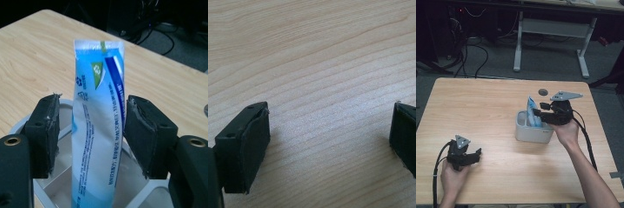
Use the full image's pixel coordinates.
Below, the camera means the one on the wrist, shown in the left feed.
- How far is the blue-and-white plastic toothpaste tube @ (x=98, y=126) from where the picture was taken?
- 5.2 inches
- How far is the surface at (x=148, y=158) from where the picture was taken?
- 3.3 inches
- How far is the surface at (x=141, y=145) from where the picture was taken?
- 3.5 inches
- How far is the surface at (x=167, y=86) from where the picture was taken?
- 14.6 inches
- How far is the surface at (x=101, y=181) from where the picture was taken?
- 5.7 inches
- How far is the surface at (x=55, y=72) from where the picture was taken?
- 14.9 inches
